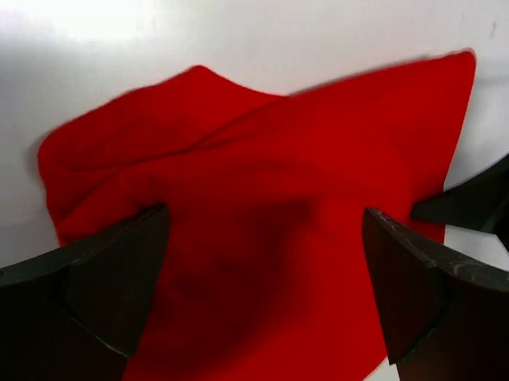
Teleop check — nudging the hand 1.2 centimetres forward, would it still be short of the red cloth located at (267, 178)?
Yep.
